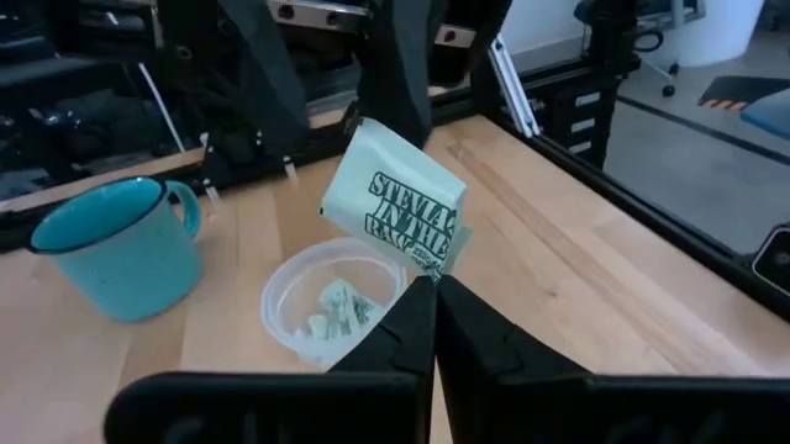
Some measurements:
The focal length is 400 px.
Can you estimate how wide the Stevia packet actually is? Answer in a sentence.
That'd be about 1.7 inches.
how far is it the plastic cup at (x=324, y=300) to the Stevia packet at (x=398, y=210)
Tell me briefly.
Roughly 9.1 inches in a straight line.
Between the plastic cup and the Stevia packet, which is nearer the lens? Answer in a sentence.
The Stevia packet is in front.
